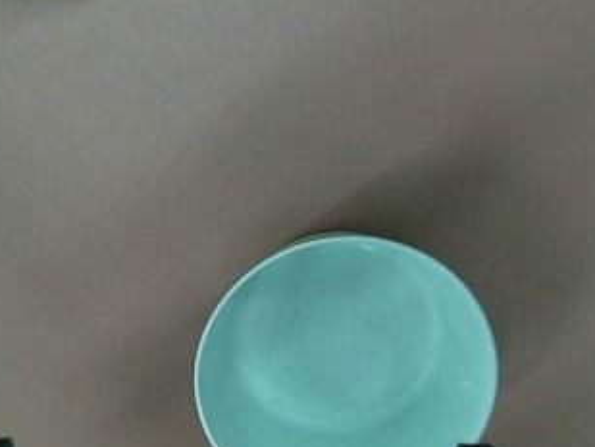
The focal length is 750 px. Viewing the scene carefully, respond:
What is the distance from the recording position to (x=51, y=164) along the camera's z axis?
1.036 feet

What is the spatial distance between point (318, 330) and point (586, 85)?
158 millimetres

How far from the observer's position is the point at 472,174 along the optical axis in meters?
0.324

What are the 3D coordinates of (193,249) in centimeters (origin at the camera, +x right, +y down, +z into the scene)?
(-4.6, 1.1, 32.9)

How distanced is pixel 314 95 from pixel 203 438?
16.8cm

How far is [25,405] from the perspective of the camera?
0.346 metres

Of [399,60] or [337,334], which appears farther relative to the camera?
[337,334]

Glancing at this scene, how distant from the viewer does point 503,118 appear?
0.318 meters

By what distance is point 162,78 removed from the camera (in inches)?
12.11

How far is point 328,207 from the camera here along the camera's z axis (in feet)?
1.069

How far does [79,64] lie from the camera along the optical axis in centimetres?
30.5

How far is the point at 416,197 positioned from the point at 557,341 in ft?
0.316

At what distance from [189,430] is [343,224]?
0.122 metres

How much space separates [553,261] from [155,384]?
0.189m

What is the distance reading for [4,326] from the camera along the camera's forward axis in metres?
0.335

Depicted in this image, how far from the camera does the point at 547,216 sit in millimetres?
331

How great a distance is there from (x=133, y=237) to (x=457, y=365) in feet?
0.500

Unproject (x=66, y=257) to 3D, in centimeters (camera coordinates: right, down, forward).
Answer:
(-10.2, 1.5, 32.8)

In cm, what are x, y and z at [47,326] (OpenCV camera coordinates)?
(-11.2, 4.6, 33.6)

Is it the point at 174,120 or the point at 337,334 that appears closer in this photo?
the point at 174,120
